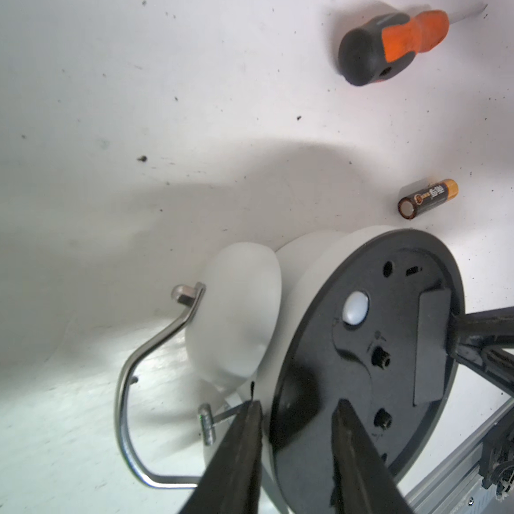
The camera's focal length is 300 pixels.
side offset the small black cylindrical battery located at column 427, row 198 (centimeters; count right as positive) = +8.3
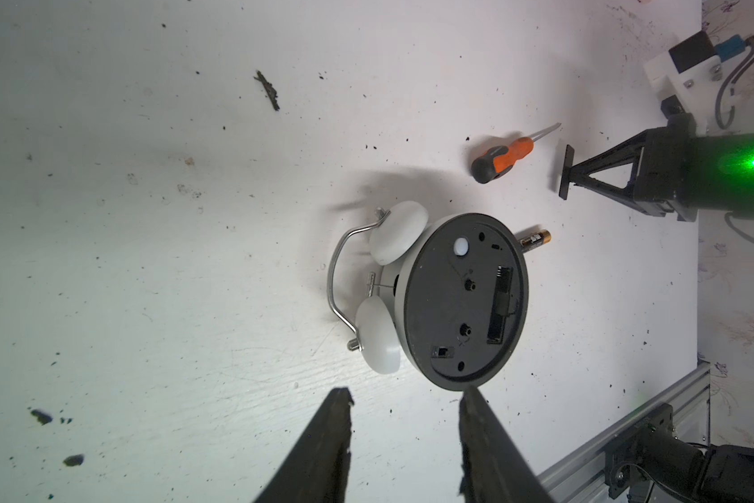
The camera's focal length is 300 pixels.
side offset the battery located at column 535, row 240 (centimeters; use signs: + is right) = +13.4
